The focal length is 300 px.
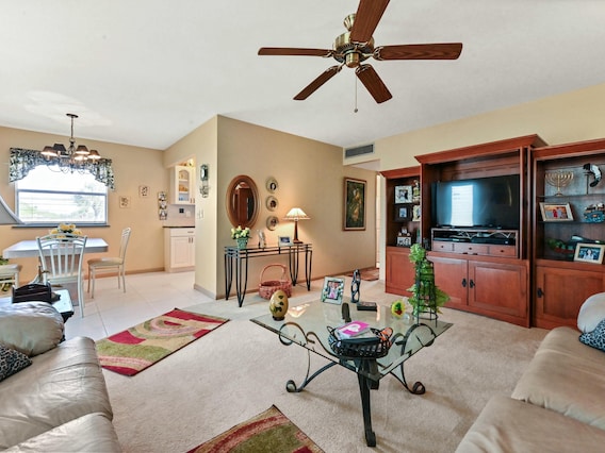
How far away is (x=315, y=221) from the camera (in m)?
5.39

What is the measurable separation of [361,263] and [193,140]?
13.4 feet

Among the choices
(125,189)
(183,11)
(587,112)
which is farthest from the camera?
(125,189)

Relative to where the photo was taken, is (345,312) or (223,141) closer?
(345,312)

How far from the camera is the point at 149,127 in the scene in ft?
14.8

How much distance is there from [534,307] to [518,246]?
0.66 meters

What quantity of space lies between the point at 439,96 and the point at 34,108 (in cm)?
504

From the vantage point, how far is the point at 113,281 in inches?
202

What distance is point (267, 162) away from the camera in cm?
461

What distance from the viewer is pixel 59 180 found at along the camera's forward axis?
5012 mm

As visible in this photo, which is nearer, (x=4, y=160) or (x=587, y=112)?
(x=587, y=112)

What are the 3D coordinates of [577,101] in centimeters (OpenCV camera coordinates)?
(296, -135, 333)

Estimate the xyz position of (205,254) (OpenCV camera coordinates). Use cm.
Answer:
(-146, 42, 435)

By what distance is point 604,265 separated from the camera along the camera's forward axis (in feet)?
9.44

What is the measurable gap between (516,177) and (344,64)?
2642mm

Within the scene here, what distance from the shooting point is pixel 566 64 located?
2.79 meters

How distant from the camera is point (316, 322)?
2089 millimetres

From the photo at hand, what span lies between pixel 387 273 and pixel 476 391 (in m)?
2.57

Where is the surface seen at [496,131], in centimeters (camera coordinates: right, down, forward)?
(248, -122, 391)

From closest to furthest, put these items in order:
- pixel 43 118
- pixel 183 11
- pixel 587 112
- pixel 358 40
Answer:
pixel 358 40, pixel 183 11, pixel 587 112, pixel 43 118

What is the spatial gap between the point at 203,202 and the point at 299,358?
113 inches

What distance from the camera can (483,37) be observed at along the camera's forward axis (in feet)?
7.77

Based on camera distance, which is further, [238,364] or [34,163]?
[34,163]
